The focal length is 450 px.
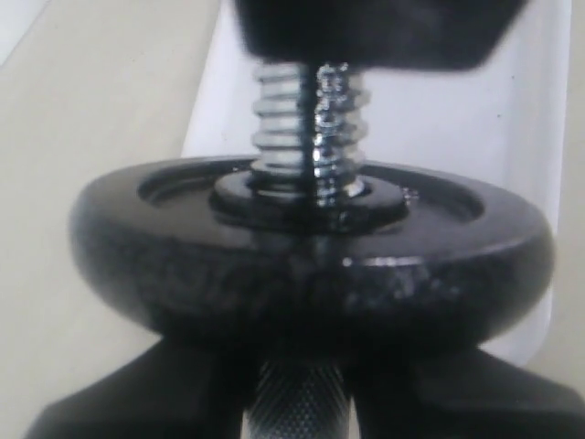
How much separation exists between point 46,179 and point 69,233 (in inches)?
2.27

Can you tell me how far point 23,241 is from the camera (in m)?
0.32

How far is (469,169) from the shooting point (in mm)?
223

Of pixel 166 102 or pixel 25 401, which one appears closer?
pixel 25 401

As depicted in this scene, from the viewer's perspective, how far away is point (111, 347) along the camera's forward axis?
26.1cm

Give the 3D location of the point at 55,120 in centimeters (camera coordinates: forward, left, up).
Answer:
(35.7, 18.5, 6.2)

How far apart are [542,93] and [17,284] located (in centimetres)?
33.8

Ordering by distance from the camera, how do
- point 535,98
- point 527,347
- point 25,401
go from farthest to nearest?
point 25,401, point 535,98, point 527,347

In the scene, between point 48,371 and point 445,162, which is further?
point 48,371

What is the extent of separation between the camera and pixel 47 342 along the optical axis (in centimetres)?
28.1

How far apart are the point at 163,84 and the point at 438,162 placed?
203mm

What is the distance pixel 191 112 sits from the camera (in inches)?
12.06

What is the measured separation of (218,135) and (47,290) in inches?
5.95

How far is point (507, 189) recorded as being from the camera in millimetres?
214

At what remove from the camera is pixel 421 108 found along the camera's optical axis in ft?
0.80

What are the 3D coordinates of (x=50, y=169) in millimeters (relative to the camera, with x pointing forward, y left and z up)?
(338, 178, 22)

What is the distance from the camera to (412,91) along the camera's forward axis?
0.25 meters

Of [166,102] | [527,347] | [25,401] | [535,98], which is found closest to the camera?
[527,347]

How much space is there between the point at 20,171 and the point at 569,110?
1.202 ft

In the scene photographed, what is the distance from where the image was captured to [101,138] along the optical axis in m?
0.33

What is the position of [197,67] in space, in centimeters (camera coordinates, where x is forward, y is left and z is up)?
(32.0, 6.6, 9.3)

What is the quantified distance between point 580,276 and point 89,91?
1.131 feet

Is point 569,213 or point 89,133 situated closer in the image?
point 569,213
